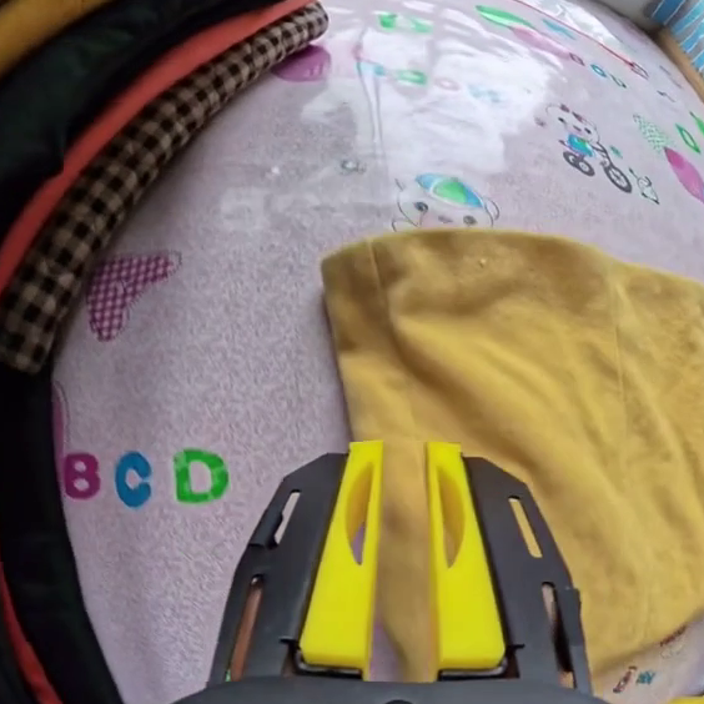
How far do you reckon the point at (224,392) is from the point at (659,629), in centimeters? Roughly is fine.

49 cm

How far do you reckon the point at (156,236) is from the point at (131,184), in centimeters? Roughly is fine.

7 cm

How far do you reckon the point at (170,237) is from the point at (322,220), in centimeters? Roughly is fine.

16 cm

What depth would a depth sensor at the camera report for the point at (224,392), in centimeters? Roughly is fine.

30 cm

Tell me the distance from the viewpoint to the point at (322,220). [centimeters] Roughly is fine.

37 cm

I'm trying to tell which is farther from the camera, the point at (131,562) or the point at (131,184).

The point at (131,184)

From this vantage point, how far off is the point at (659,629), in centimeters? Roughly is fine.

18 cm

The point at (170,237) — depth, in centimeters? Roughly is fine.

35 cm

